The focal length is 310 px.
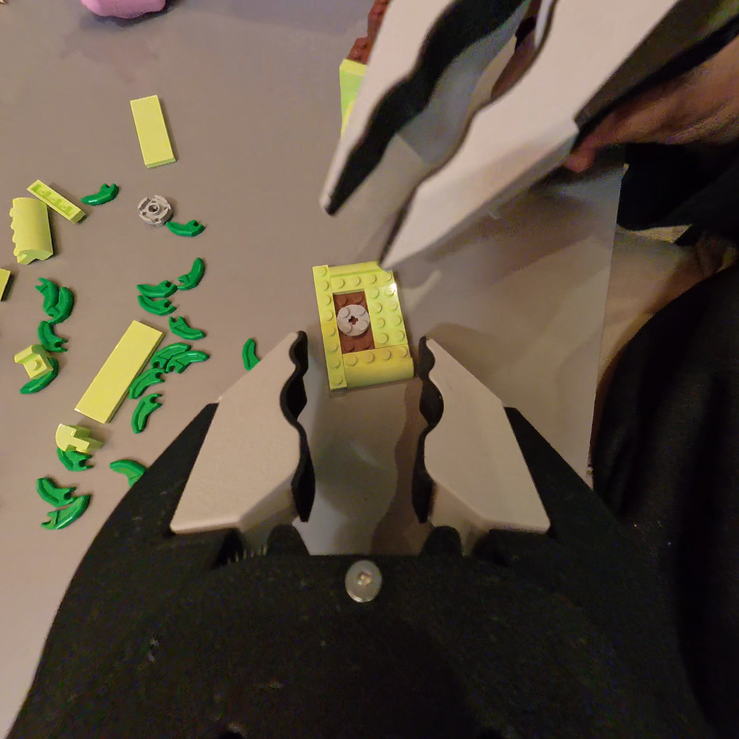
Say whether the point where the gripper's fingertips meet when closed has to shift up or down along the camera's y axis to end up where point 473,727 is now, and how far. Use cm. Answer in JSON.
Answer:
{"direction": "down", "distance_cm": 5.7}

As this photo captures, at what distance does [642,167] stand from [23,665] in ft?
1.253

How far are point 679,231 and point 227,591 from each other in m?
0.279

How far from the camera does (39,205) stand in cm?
16.3

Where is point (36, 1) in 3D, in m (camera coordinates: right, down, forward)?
(-0.219, -0.242, 0.204)

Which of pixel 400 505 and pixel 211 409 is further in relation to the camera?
pixel 400 505

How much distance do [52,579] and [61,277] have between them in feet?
0.462

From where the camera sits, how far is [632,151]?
0.183 meters

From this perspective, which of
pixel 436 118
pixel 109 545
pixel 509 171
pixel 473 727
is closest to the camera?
pixel 473 727

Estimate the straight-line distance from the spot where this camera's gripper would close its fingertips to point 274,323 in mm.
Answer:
49

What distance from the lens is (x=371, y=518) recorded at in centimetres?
13.8

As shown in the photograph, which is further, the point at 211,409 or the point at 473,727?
the point at 211,409

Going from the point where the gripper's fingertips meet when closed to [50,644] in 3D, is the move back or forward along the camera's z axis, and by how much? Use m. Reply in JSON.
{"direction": "back", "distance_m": 0.106}

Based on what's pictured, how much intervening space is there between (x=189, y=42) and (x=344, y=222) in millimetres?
167

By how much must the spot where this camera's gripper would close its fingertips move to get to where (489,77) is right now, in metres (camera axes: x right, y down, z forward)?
(0.077, -0.172, 0.045)

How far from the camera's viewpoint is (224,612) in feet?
0.152

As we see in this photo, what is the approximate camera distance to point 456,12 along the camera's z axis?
0.093 meters

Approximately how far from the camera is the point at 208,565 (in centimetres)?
5.5

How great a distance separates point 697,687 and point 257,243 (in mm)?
261

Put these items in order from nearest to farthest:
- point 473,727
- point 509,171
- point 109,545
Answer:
point 473,727 < point 109,545 < point 509,171

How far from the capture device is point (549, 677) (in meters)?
0.041

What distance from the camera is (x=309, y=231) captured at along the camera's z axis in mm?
170

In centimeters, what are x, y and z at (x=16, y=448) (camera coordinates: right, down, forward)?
(-15.9, 3.6, 14.0)

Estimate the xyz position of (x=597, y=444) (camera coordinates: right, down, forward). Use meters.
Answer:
(0.116, 0.038, 0.158)

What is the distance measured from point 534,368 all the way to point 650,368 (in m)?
0.057

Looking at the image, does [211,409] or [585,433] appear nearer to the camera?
[211,409]

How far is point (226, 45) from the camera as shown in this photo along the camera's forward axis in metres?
0.200
